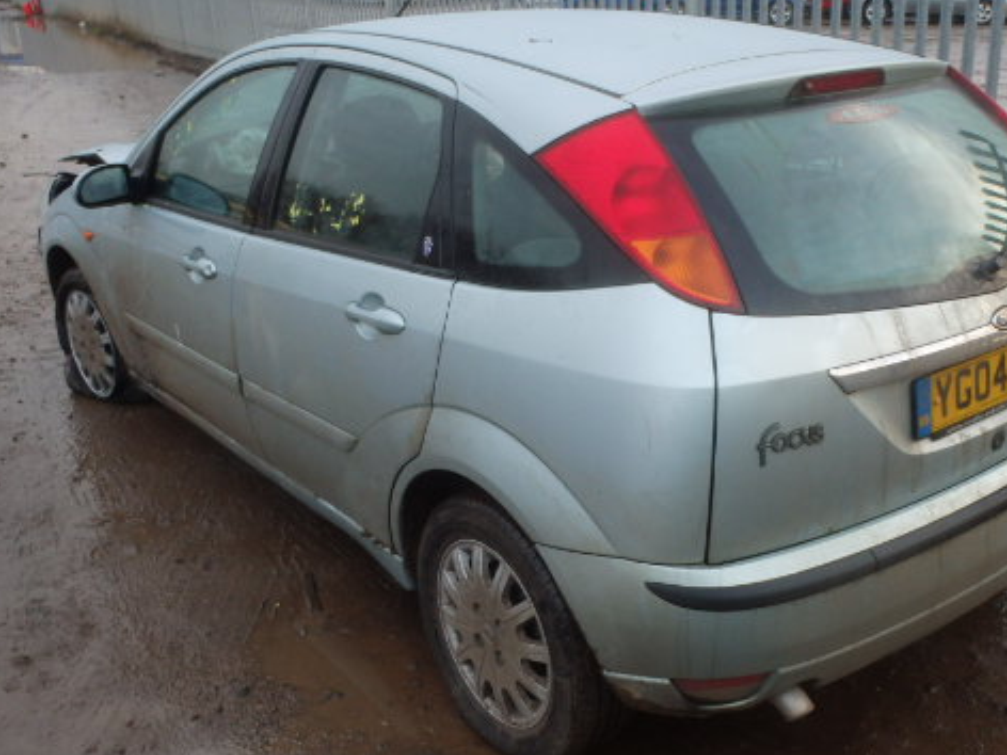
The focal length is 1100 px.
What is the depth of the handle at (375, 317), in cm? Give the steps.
Edge pixels: (353, 301), (402, 333)
Real size ≈ 12.5 cm
Size in the image = √((402 − 353)² + (333 − 301)²) = 59 px
Distance from the camera = focal length × real size / size in the image = 1100 × 12.5 / 59 = 233.1 cm
